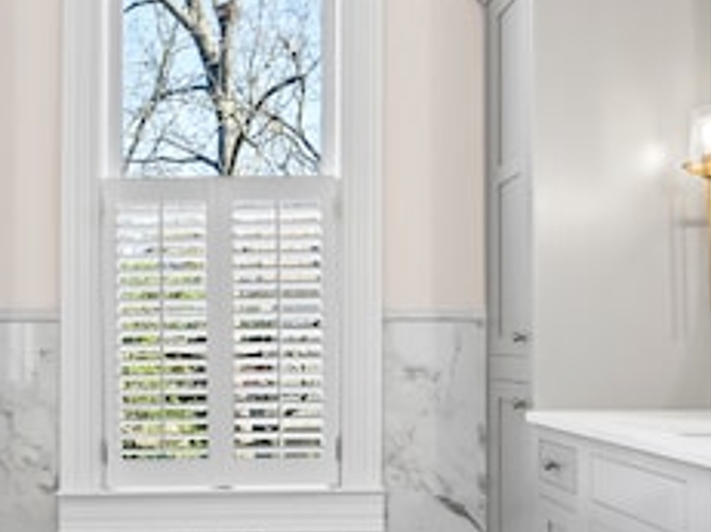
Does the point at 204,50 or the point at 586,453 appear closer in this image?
the point at 586,453

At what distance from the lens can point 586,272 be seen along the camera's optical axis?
2.86 metres

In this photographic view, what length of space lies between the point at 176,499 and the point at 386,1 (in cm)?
179

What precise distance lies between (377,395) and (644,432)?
1.14m

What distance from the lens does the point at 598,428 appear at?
7.53ft

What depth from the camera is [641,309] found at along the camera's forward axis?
2.88m

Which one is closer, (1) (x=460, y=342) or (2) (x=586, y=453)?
(2) (x=586, y=453)

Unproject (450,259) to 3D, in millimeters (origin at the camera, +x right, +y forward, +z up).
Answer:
(301, 3287, 12)

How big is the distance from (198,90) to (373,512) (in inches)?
60.3

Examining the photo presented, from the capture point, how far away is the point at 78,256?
3.06m

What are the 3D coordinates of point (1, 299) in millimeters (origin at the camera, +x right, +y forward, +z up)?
(-1177, 3052, -112)

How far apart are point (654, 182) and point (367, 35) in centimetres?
103

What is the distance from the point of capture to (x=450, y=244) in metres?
3.29

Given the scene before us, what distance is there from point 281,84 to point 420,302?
34.6 inches

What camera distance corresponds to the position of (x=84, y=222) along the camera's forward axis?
10.1ft

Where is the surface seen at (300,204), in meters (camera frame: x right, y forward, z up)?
(-0.20, 3.21, 0.20)

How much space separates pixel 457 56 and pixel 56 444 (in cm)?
185

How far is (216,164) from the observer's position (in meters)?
3.24

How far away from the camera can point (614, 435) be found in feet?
7.27

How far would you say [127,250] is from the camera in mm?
3106

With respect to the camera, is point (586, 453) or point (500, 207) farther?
point (500, 207)
